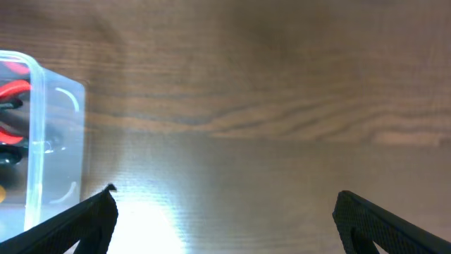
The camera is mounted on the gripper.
range to the container at (39, 182) from gripper tips: 19.2 cm
